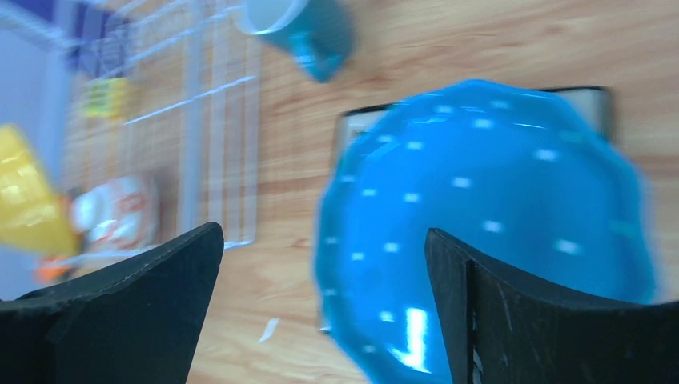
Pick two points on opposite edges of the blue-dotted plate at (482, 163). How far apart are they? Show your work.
Real size ≈ 19.4 cm
Edges: (319, 286), (624, 159)
Apparent size = √((624 − 319)² + (286 − 159)²) = 330 px
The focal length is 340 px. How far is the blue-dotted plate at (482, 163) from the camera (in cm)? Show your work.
Distance = focal length × real size ÷ apparent size = 340 × 19.4 ÷ 330 = 20.0 cm
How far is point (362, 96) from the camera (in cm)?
34.8
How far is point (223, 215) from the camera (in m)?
0.424
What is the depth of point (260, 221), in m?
0.393
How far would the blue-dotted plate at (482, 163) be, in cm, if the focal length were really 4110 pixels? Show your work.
Distance = focal length × real size ÷ apparent size = 4110 × 19.4 ÷ 330 = 241.6 cm
